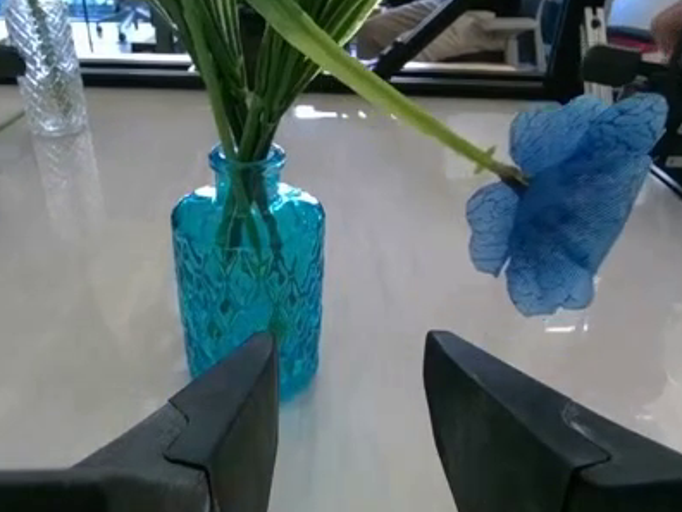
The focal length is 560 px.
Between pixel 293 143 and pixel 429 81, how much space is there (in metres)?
0.234

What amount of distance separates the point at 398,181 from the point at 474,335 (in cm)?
20.4

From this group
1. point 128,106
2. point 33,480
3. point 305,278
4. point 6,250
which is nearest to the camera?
point 33,480

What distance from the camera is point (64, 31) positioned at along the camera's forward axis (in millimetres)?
488

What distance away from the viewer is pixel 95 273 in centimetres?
33.5

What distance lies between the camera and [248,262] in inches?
8.72

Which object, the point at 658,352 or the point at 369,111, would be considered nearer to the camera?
the point at 658,352

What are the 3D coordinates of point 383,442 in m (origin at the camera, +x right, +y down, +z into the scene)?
(0.018, 0.081, 0.245)

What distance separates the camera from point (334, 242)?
39.0cm

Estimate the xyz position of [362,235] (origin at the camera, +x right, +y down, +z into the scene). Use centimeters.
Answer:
(1.4, -1.5, 40.0)

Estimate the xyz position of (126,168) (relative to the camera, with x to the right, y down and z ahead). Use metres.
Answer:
(-0.186, -0.076, 0.471)

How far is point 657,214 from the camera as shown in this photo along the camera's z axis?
457mm

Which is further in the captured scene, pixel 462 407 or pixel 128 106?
pixel 128 106

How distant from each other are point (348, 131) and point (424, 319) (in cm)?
31.3

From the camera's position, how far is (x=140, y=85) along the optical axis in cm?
66.7

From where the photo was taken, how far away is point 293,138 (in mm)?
555

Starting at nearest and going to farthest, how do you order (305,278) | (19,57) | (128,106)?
(305,278)
(19,57)
(128,106)

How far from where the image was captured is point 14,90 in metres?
0.632

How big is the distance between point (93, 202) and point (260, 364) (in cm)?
37.2

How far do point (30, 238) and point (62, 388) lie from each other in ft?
0.504

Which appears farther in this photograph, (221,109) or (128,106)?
(128,106)

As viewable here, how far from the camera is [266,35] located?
0.604 ft
